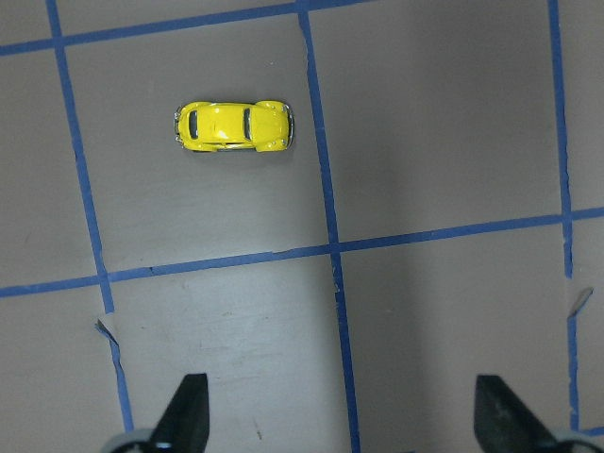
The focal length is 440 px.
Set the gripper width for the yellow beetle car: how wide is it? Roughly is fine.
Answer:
Approximately 40 millimeters.
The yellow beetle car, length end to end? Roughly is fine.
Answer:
Approximately 107 millimeters.
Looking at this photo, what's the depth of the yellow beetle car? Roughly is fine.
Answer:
Approximately 391 millimeters.
